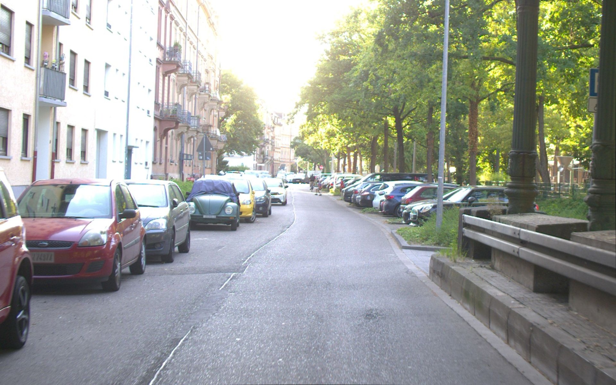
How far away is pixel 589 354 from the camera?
25.3 ft

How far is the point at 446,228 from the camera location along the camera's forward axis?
1002 inches

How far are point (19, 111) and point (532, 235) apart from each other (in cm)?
2220

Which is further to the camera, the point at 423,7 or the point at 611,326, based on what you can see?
the point at 423,7

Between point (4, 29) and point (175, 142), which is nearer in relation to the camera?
point (4, 29)

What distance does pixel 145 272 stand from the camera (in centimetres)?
1665

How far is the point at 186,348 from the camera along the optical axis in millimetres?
9931

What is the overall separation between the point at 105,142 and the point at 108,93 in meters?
2.10

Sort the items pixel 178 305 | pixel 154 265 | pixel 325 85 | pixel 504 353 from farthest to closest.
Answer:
pixel 325 85
pixel 154 265
pixel 178 305
pixel 504 353

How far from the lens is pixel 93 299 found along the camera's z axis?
1371 centimetres

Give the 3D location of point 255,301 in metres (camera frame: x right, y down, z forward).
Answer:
(-0.62, 1.39, 13.59)

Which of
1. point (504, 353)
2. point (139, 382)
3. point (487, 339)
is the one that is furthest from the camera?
point (487, 339)

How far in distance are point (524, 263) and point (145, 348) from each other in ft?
14.6

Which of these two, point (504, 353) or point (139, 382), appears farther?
point (504, 353)

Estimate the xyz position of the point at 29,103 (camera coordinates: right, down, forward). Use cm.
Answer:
(-805, -246, 3206)

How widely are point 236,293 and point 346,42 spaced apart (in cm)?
4794

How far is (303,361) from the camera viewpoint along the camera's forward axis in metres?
9.16

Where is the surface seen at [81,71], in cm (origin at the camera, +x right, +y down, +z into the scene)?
(-836, -435, 4095)

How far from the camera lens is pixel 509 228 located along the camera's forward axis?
13.0 metres

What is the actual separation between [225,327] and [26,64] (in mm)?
21993

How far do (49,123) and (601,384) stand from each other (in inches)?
1246

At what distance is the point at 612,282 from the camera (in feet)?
27.5

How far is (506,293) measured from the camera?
37.8 feet
